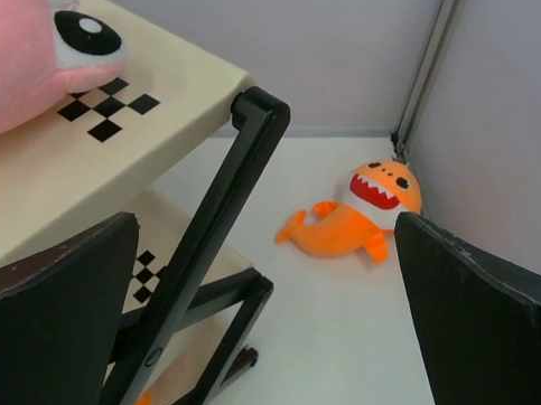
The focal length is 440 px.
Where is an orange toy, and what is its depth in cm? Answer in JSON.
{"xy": [384, 190], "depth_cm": 62.7}
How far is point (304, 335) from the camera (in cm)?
57.9
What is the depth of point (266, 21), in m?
0.680
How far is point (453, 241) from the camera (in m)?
0.114
